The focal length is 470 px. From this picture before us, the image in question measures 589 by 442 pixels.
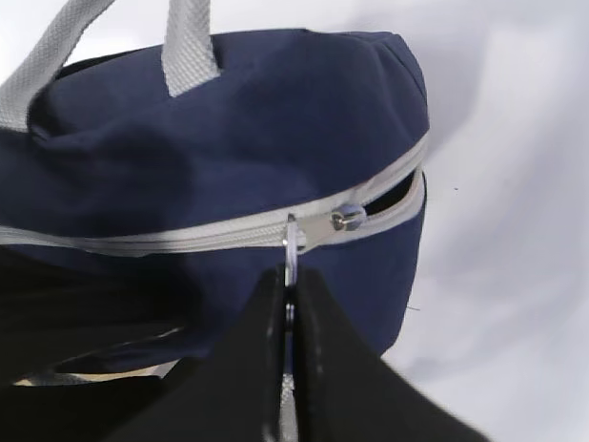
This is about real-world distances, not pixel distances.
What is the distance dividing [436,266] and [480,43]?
163 mm

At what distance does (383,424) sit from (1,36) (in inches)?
23.21

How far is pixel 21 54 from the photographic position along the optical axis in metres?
0.49

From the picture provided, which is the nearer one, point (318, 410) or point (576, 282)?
point (318, 410)

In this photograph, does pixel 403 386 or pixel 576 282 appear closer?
pixel 403 386

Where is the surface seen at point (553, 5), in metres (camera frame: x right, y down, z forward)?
(0.179, -0.149, 0.320)

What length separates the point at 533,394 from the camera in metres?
0.31

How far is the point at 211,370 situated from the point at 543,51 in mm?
337

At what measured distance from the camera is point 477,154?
1.081 feet

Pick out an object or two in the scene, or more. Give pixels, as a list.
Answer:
- zipper (177,239)

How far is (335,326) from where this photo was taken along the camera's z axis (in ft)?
0.29

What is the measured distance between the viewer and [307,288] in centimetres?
10.5

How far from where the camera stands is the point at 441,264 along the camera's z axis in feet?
1.09

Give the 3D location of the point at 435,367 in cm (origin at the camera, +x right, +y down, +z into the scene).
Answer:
(9.7, 10.1, 33.1)

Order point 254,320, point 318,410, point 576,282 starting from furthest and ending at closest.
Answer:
point 576,282, point 254,320, point 318,410

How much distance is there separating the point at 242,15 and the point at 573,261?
1.040 ft

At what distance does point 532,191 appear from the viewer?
0.32 m

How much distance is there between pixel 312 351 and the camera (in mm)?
82
